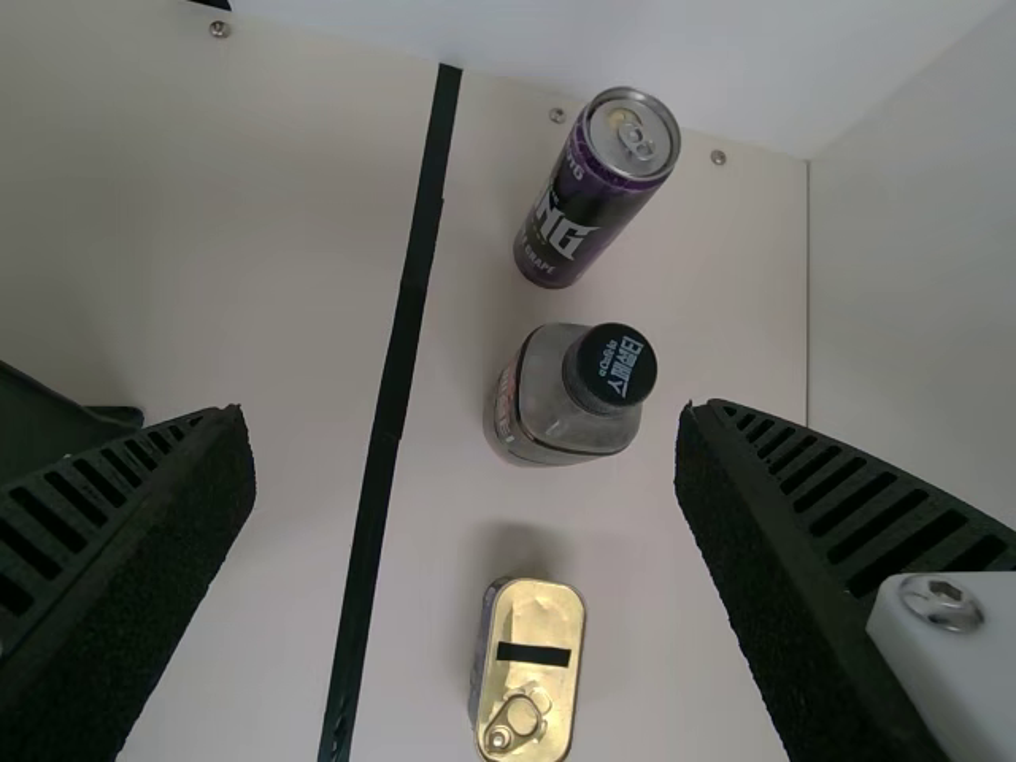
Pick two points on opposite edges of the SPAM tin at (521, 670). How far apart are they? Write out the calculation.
True size ~ 5.8 cm
Edges: (479, 666), (579, 677)
Apparent size = sqrt((579 - 479)**2 + (677 - 666)**2) = 101 px
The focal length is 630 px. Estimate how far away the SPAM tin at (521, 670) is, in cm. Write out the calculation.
Distance from the camera = focal length * true size / apparent size = 630 * 5.8 / 101 = 36.2 cm
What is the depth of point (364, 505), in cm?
39.5
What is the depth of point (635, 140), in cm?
32.1
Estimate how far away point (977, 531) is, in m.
0.073
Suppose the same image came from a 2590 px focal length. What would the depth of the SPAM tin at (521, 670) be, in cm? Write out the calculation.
Distance from the camera = focal length * true size / apparent size = 2590 * 5.8 / 101 = 148.7 cm
